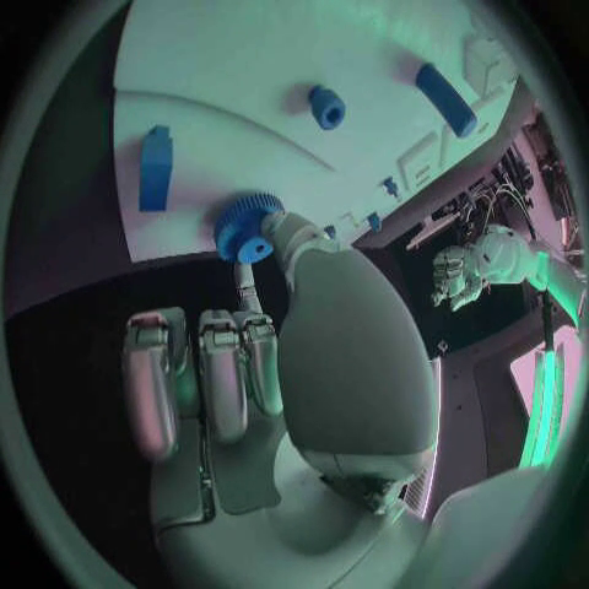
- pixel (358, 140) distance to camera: 9.3cm
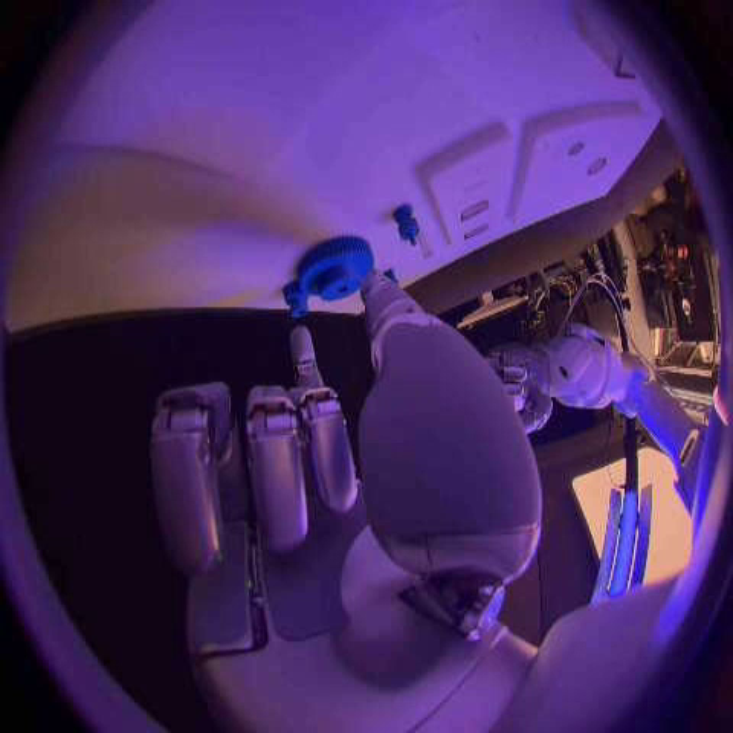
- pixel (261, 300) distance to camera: 16.6cm
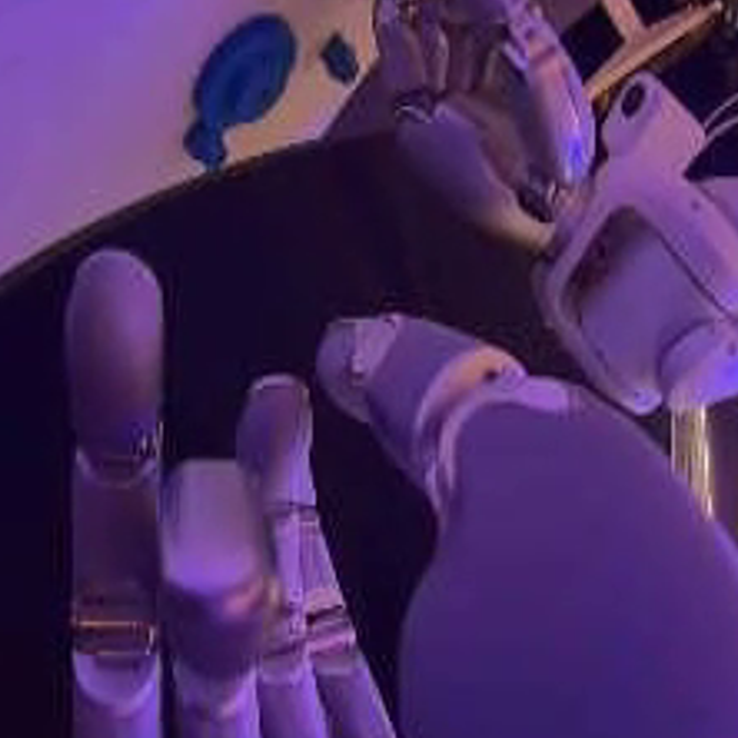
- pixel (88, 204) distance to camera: 22.2cm
